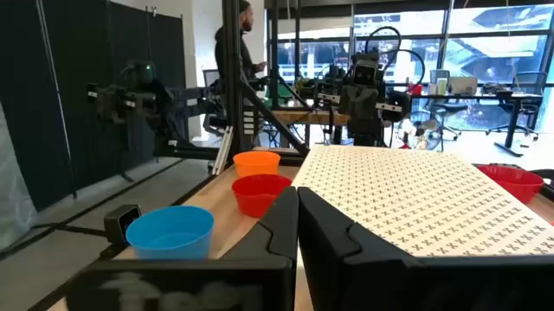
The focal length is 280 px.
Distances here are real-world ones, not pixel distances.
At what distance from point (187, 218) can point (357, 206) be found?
293mm

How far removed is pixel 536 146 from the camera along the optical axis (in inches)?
160.16

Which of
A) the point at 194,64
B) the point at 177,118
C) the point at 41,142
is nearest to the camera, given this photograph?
the point at 177,118

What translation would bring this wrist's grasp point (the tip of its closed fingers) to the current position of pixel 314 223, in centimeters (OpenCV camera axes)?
(0.0, 0.1, -3.0)

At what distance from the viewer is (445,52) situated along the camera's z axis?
4313 millimetres

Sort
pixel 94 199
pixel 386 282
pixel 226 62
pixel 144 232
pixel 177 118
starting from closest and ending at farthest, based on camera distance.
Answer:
pixel 386 282, pixel 144 232, pixel 226 62, pixel 177 118, pixel 94 199

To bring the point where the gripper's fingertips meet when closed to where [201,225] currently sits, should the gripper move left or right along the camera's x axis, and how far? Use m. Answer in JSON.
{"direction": "left", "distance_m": 0.125}

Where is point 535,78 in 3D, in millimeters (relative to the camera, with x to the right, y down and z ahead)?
(3845, -1130, 4139)

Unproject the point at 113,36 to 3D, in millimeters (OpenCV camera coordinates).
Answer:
(-1519, -1103, 2616)

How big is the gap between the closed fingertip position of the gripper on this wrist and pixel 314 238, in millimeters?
29

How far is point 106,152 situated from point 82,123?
355 mm

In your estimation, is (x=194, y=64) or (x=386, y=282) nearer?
(x=386, y=282)

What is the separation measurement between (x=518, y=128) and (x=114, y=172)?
566.3 centimetres

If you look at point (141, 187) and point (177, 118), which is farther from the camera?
point (141, 187)

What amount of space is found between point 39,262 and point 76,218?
1.689 feet

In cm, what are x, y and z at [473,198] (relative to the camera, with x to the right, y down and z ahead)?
(18.6, 4.1, 26.3)

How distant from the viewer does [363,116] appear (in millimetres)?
542

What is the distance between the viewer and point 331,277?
0.068 metres

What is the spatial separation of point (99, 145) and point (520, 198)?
116.88 inches

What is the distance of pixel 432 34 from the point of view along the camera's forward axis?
14.127ft

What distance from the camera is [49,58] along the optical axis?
213.9 cm

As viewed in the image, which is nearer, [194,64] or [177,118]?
[177,118]

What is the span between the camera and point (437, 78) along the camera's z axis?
13.679 feet

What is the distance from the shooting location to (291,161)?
79.5 cm

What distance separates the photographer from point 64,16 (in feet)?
7.276

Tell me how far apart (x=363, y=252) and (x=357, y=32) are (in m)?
5.055

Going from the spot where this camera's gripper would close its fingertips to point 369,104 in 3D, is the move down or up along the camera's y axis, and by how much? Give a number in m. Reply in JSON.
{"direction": "up", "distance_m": 0.113}
